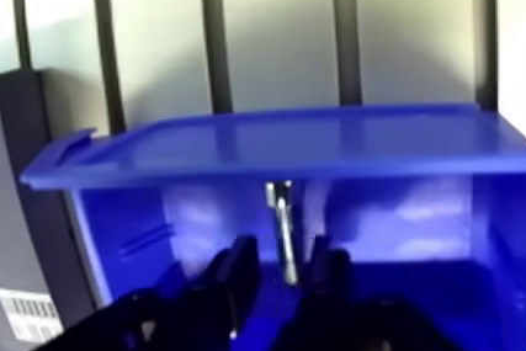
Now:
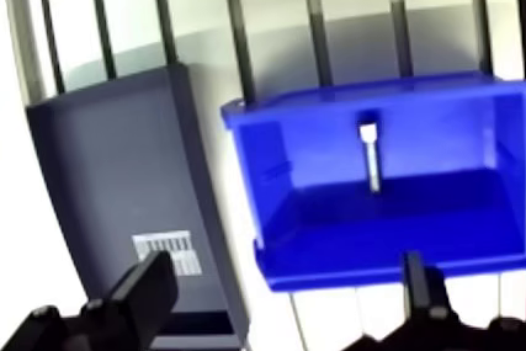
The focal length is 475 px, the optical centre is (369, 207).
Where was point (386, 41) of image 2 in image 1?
[322, 45]
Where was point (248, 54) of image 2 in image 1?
[115, 59]
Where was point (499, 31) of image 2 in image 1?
[514, 40]
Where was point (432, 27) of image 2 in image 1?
[400, 24]
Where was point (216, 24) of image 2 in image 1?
[79, 13]
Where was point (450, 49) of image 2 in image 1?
[427, 65]
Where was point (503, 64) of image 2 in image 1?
[515, 97]
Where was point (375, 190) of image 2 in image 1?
[291, 281]
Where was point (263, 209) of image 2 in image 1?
hidden
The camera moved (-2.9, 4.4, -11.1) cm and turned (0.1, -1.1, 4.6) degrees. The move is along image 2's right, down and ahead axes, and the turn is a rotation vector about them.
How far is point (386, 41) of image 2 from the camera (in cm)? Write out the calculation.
Same point in image 1: (322, 45)
Lens distortion: too large to triangulate
Depth by eye ≈ 27.6 cm
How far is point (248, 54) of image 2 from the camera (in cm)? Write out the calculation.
Same point in image 1: (115, 59)
Lens distortion: too large to triangulate
Depth by eye ≈ 28.6 cm
